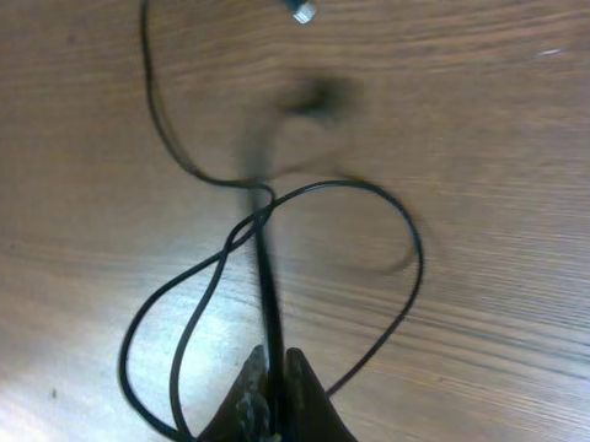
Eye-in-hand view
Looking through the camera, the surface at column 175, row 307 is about 35.0 centimetres away.
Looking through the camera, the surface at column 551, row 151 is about 19.6 centimetres away.
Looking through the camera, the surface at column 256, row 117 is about 26.3 centimetres away.
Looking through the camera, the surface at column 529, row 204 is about 20.7 centimetres away.
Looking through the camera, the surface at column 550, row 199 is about 20.2 centimetres away.
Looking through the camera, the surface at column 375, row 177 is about 23.8 centimetres away.
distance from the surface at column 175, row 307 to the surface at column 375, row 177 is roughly 21.6 centimetres
